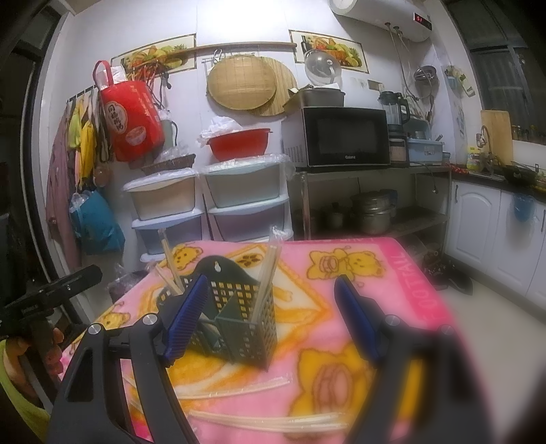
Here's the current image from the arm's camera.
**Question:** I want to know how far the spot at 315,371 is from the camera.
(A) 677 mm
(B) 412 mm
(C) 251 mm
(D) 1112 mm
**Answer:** (C) 251 mm

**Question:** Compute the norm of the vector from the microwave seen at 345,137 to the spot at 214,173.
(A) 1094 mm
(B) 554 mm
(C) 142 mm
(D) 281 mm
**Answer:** (B) 554 mm

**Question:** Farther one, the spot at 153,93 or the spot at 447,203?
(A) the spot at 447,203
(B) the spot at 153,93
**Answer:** (A) the spot at 447,203

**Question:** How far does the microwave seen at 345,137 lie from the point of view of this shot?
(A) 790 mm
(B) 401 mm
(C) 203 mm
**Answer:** (A) 790 mm

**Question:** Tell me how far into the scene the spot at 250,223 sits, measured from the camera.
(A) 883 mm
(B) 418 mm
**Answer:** (A) 883 mm

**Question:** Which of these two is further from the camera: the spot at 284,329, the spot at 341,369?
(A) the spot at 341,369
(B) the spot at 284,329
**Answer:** (B) the spot at 284,329

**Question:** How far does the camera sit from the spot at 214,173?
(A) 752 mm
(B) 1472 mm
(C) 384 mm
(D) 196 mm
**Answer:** (A) 752 mm

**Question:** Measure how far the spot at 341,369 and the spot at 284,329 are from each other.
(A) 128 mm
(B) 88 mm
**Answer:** (A) 128 mm

